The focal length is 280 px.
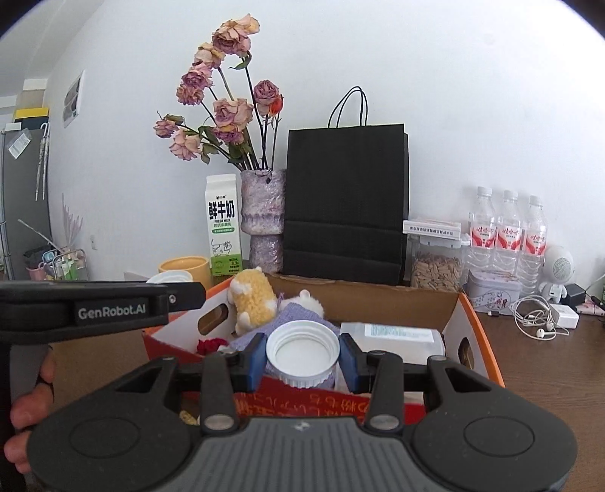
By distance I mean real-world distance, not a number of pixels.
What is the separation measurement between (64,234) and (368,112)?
219.2cm

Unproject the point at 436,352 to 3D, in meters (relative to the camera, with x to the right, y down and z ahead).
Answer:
(0.100, 0.060, 0.189)

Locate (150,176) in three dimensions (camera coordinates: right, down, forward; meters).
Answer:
(-0.594, -0.375, 0.933)

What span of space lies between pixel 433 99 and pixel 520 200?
0.287 m

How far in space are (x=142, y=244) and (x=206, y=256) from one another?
41.0cm

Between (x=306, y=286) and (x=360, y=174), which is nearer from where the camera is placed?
(x=306, y=286)

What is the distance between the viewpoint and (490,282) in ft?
1.390

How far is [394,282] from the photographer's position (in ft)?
1.727

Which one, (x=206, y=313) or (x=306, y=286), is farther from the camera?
(x=306, y=286)

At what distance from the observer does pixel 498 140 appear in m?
0.445

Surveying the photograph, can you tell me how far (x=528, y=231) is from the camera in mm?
436

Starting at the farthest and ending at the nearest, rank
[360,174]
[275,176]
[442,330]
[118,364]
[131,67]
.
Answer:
[131,67]
[275,176]
[360,174]
[442,330]
[118,364]

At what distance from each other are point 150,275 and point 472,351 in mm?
1187

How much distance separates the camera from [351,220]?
0.538m

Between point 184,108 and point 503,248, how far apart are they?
1.008 meters

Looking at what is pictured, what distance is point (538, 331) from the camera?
33.4 cm

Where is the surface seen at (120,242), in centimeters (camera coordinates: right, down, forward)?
(-88.4, -15.1, 115.1)

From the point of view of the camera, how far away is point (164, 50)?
756 mm

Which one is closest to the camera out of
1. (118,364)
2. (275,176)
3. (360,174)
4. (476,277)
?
(118,364)

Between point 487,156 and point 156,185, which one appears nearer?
point 487,156

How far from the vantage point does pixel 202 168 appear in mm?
807

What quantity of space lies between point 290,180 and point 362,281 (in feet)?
0.842

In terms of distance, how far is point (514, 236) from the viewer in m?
0.448
